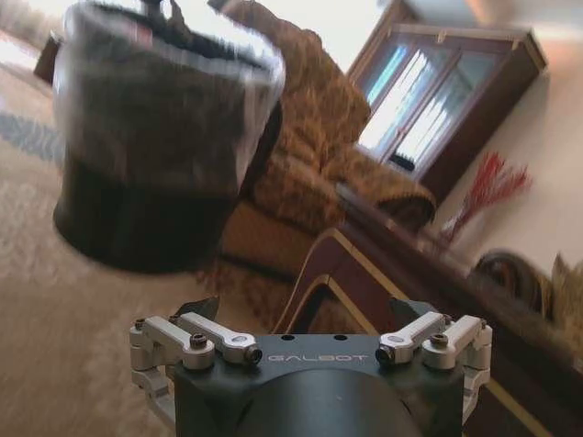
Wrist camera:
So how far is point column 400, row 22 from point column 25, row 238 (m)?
4.03
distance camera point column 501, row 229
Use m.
2.53
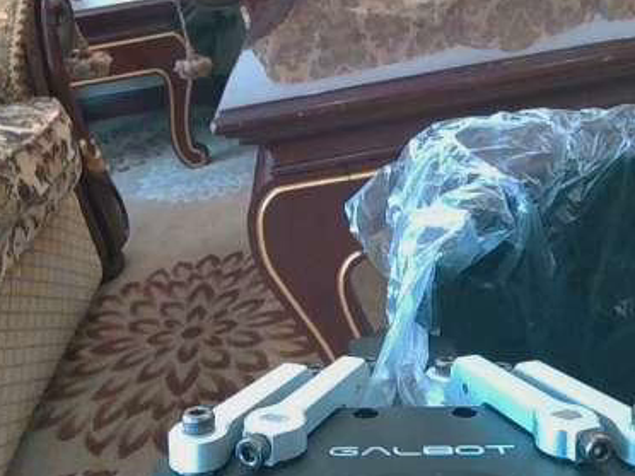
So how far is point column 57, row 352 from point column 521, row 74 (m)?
0.86
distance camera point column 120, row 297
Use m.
1.39
